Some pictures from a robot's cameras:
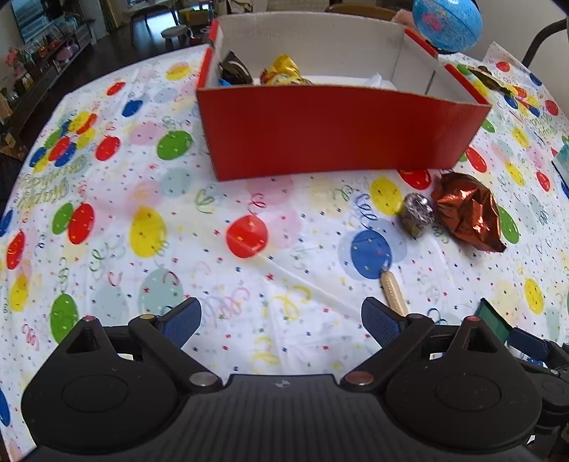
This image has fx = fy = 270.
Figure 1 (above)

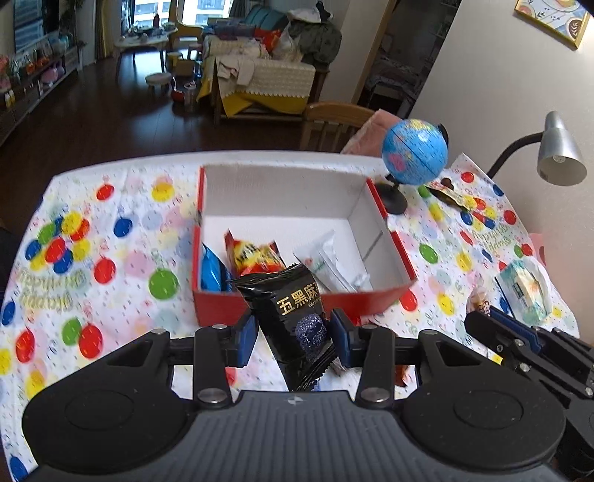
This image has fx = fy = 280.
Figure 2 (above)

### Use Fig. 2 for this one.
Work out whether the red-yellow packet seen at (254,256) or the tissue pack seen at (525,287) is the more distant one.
the tissue pack

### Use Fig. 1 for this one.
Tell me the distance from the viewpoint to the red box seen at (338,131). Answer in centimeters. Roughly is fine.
21 cm

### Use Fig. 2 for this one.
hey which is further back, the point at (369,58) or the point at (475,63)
the point at (369,58)

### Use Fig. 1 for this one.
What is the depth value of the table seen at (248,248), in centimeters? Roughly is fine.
22 cm

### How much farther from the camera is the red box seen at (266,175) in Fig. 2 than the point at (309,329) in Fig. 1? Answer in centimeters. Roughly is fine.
23 cm

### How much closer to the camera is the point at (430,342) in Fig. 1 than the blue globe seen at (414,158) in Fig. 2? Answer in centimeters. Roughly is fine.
38 cm

